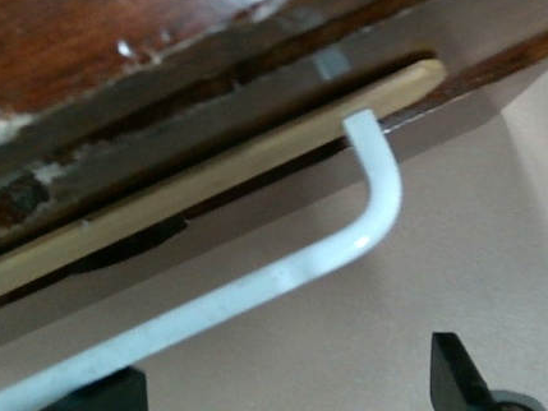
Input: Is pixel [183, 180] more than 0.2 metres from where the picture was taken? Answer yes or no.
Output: No
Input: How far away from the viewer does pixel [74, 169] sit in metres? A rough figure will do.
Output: 0.09
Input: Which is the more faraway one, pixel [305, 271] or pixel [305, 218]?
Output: pixel [305, 218]
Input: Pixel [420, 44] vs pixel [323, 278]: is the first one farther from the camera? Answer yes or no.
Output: No
